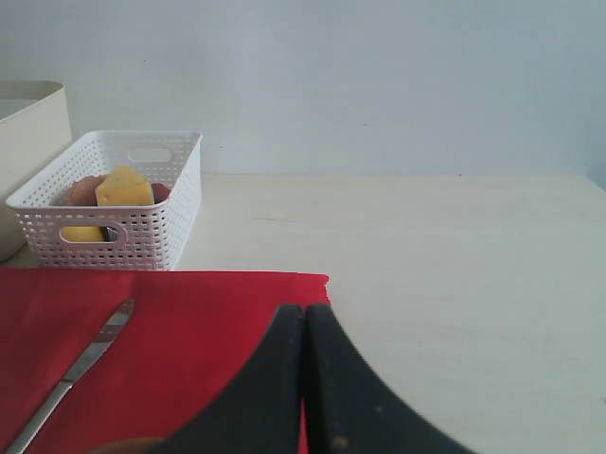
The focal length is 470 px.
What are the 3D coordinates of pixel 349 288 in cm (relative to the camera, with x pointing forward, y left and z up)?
(46.6, -4.9, -8.0)

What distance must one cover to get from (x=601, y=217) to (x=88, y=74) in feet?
2.296

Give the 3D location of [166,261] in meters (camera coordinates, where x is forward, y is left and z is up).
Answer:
(0.466, 0.134, -0.053)

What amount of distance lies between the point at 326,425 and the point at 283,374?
0.017m

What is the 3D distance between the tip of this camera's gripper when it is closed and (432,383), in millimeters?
282

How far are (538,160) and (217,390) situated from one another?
0.578m

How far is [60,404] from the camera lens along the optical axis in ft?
1.094

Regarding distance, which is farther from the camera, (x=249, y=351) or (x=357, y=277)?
(x=357, y=277)

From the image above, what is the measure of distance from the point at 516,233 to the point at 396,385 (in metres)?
0.294

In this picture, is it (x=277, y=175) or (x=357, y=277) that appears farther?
(x=277, y=175)

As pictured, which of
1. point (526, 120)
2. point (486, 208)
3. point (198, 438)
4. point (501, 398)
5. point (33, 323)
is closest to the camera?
point (198, 438)

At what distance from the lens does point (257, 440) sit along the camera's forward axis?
0.205ft

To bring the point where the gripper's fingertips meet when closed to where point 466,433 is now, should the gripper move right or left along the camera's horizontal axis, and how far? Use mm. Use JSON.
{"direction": "right", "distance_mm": 113}

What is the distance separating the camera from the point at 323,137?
0.680 metres

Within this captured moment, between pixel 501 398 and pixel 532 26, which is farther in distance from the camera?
pixel 532 26

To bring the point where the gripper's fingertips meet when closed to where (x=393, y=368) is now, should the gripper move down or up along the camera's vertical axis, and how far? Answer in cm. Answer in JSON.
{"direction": "down", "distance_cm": 9.5}

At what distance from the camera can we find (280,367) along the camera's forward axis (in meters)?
0.085

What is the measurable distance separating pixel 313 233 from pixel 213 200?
15.6cm

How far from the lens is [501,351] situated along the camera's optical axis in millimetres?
394

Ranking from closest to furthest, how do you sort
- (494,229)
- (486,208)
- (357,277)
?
(357,277), (494,229), (486,208)

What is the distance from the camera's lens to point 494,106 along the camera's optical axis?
0.651 metres

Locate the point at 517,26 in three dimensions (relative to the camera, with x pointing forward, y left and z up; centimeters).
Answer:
(59.5, -27.3, 23.1)

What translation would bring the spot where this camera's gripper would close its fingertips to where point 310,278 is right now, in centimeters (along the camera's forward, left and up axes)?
(32.4, -0.7, -3.3)

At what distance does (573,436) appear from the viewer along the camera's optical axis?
324 mm

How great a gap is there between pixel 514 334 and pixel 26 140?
51.2 centimetres

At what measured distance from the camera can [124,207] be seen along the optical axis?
41.8cm

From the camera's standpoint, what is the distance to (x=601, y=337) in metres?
0.410
